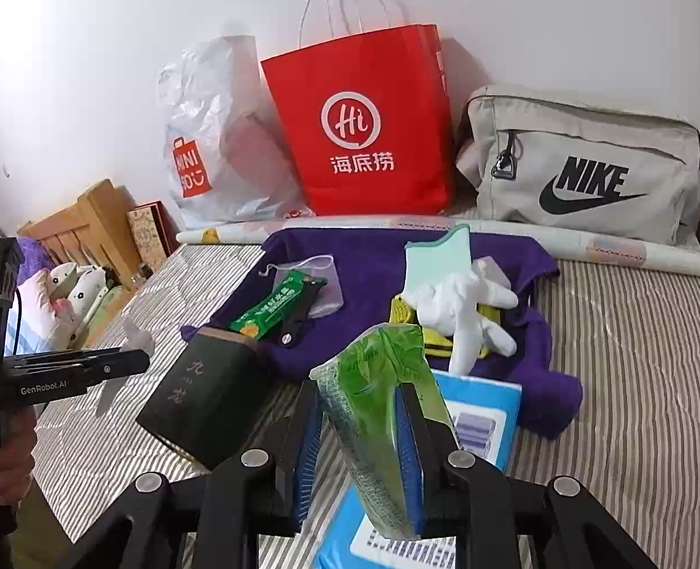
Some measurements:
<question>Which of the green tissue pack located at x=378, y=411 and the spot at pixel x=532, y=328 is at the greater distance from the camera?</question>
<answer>The spot at pixel x=532, y=328 is the farther one.</answer>
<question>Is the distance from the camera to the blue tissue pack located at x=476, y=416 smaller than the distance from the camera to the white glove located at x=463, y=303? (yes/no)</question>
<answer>Yes.</answer>
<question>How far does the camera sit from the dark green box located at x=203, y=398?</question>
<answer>It's 26.2 centimeters away.</answer>
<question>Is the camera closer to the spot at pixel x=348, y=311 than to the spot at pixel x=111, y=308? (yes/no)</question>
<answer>Yes.</answer>
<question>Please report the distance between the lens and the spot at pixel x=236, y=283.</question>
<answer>It's 49.5 centimeters away.</answer>
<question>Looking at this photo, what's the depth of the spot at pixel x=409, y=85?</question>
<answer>38.3 centimeters.</answer>
